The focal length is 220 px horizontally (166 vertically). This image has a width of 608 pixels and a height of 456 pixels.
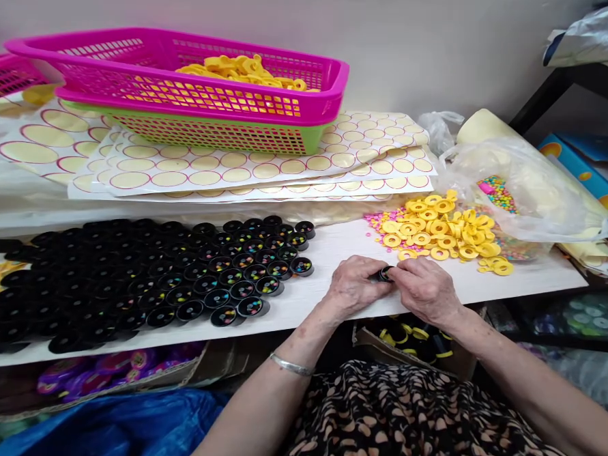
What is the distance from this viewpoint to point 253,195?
1.222 feet

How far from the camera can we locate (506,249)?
306 mm

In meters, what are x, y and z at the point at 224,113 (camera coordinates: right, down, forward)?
(-0.097, -0.197, 0.308)

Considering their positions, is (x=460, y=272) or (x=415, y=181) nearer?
(x=460, y=272)

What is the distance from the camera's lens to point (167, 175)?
0.375 metres

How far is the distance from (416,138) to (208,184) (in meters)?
0.380

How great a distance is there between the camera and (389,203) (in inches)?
15.90

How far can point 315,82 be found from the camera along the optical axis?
41.0 centimetres

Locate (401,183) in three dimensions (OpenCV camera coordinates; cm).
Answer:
(17.7, -11.0, 36.4)

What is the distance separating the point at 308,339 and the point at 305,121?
37.0 centimetres

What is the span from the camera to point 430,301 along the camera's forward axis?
22.9cm

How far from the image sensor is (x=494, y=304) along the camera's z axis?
679 mm

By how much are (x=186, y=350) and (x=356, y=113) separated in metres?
0.728

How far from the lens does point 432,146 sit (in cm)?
44.0

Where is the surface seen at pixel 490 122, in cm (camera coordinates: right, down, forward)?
(46.4, -35.5, 43.4)

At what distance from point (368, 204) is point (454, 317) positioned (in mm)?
269

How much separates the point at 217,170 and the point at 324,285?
0.294 meters

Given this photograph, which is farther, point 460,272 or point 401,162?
point 401,162

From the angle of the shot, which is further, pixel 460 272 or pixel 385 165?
pixel 385 165

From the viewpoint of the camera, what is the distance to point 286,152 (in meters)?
0.374

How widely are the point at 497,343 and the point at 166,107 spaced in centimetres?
54.7
